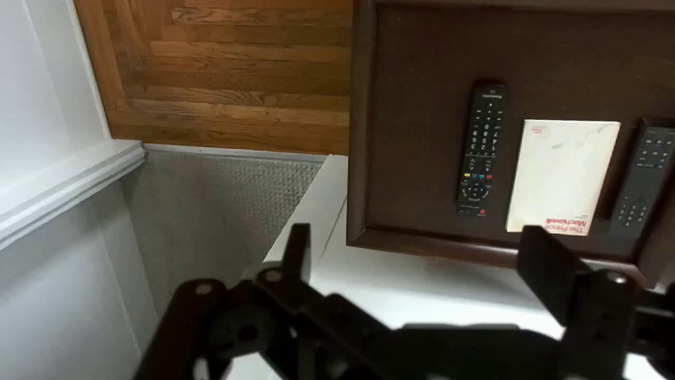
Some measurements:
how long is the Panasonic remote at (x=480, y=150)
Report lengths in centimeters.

20.8 centimeters.

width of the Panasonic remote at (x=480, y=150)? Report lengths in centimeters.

4.8 centimeters.

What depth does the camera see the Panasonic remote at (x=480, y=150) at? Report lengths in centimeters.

57.4 centimeters.

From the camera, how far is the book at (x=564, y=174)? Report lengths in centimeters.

58.0 centimeters.

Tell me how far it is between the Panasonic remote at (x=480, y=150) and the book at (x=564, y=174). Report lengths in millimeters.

133 millimeters.

